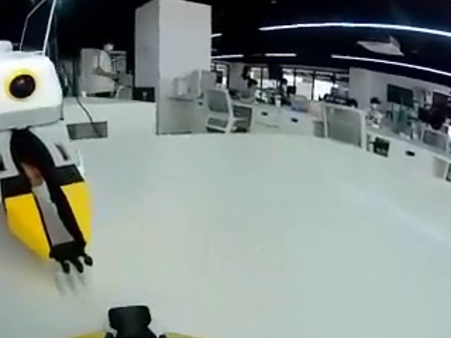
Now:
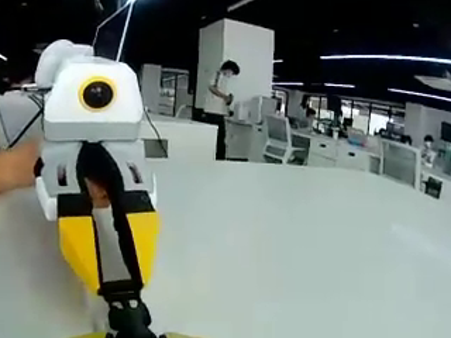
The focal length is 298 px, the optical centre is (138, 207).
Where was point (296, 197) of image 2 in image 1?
[227, 162]
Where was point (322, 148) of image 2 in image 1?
[263, 116]
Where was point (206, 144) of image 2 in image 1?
[146, 121]
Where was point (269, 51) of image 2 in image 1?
[207, 26]
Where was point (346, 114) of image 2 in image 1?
[289, 82]
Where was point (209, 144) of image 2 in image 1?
[149, 121]
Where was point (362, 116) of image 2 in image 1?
[306, 83]
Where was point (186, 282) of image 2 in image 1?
[107, 246]
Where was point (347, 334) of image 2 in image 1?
[272, 281]
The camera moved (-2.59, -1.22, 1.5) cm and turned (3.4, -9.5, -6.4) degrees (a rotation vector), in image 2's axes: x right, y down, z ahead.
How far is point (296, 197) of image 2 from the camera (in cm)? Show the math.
Same point in image 1: (227, 162)
Lens distortion: too large to triangulate
Depth by eye ≈ 45.6 cm
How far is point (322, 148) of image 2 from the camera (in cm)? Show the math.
Same point in image 1: (263, 116)
Lens distortion: too large to triangulate
Depth by eye ≈ 252.7 cm
